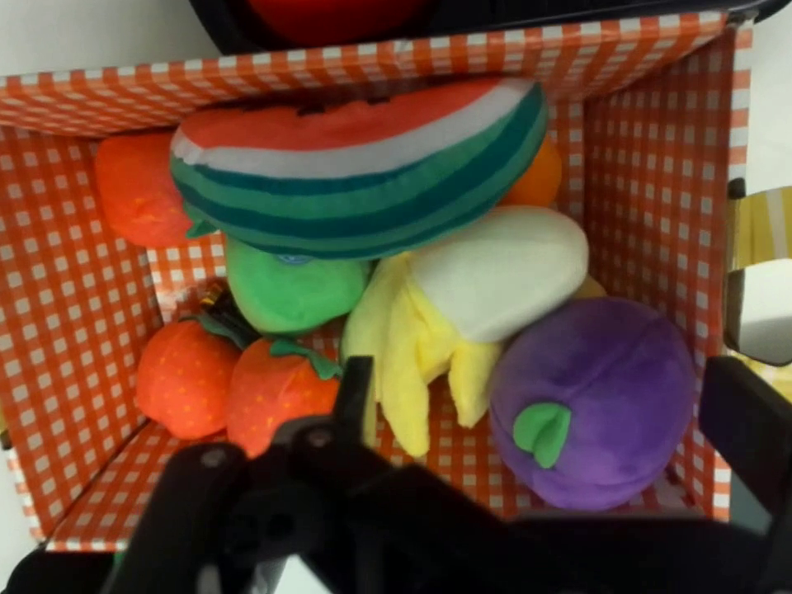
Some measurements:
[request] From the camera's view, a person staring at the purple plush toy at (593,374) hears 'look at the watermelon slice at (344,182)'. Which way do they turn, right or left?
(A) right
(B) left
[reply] B
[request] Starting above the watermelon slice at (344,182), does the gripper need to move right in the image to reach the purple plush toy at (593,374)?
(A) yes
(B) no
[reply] A
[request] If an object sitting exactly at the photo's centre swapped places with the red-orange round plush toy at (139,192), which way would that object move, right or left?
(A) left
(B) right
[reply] A
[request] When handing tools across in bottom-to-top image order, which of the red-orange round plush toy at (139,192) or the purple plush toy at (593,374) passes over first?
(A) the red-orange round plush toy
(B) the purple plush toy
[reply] B
